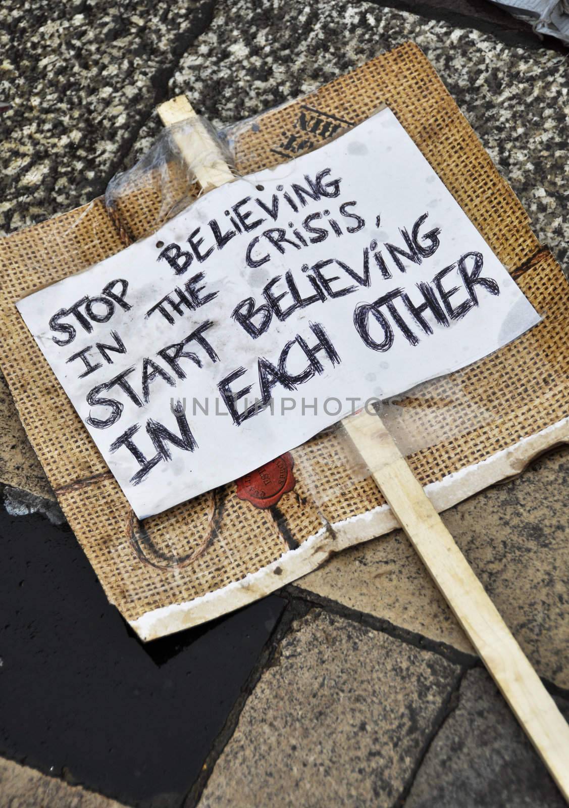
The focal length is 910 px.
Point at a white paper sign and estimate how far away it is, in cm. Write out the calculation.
Position in the image: (272, 315)
Edge pixels: (74, 404), (470, 226)
Apparent size = √((470 - 74)² + (404 - 226)²) = 434 px
True size ≈ 41.0 cm
Depth = focal length · true size / apparent size = 910 · 41.0 / 434 = 86.0 cm
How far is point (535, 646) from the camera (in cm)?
77.2
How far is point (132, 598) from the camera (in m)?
0.81
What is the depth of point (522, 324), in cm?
83.7
